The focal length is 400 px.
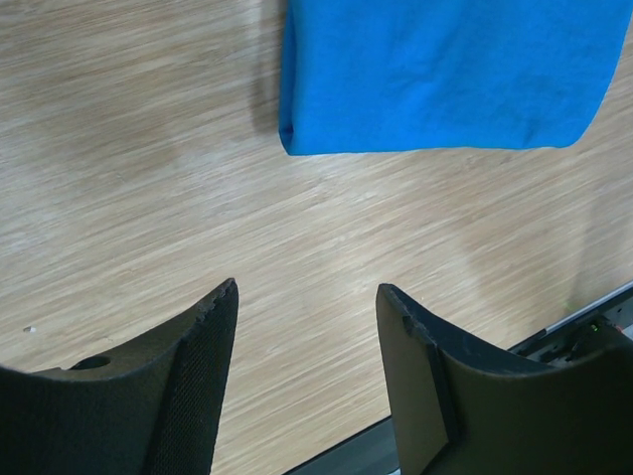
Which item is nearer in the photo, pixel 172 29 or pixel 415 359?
pixel 415 359

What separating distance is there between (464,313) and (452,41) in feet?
0.805

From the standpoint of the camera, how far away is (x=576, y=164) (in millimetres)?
310

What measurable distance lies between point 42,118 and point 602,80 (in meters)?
0.300

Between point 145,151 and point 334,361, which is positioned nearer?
point 145,151

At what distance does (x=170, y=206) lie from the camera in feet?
0.654

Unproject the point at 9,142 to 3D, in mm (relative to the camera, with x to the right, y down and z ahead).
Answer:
(-125, -39, 159)

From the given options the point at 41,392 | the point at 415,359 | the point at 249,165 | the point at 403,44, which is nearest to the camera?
the point at 41,392

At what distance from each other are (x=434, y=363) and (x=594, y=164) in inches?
12.82

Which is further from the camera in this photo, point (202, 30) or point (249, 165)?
point (249, 165)

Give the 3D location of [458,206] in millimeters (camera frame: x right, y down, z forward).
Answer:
(101, -22, 282)

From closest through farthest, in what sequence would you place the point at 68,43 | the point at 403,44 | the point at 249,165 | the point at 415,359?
the point at 415,359, the point at 68,43, the point at 403,44, the point at 249,165

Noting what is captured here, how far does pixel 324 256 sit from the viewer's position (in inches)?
10.07

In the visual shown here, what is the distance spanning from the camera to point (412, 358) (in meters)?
0.098

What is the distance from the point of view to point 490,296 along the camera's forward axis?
1.180ft

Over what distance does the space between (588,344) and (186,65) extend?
49.7 centimetres

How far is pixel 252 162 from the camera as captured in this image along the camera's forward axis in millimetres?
204

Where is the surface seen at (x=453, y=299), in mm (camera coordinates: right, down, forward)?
(118, 53, 339)

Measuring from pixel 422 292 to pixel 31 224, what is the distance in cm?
26.0

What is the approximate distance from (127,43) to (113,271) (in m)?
0.110

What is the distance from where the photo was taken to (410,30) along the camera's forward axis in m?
0.174

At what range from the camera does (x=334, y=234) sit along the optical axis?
0.250 meters

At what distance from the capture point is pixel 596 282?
43.1cm
